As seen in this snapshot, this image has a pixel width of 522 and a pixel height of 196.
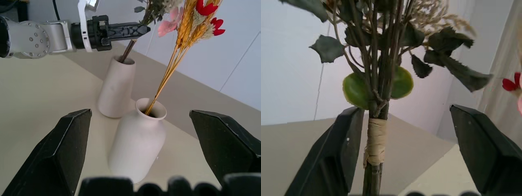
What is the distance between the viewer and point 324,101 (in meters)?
0.589

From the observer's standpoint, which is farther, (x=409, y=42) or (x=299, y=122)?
(x=299, y=122)

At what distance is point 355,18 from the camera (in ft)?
0.303

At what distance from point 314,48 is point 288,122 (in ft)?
1.701

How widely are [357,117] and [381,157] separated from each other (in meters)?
0.031

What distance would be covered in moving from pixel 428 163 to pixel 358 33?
45.6cm

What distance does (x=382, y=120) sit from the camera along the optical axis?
0.329ft

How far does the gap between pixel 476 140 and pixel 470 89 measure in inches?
1.29

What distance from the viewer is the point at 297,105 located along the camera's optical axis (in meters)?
0.513

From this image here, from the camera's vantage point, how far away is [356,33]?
0.312ft

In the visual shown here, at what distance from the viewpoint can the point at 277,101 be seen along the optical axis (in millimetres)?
465

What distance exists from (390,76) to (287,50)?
18.41 inches

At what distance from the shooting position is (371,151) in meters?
0.099

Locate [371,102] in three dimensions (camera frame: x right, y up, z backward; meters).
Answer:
(-0.012, -0.003, -0.099)

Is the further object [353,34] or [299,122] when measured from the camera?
[299,122]

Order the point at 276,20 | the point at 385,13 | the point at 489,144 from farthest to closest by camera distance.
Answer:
the point at 276,20, the point at 385,13, the point at 489,144

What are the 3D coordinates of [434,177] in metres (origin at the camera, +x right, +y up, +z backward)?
(0.107, -0.199, -0.404)

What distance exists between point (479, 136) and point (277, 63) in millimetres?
519

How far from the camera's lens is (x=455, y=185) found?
391 millimetres

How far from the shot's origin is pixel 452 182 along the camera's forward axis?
39.9 cm

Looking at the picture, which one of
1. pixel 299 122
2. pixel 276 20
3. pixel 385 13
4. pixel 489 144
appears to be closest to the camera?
pixel 489 144

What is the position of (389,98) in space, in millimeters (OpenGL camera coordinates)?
(-1, 0, -102)

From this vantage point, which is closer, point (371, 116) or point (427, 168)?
point (371, 116)
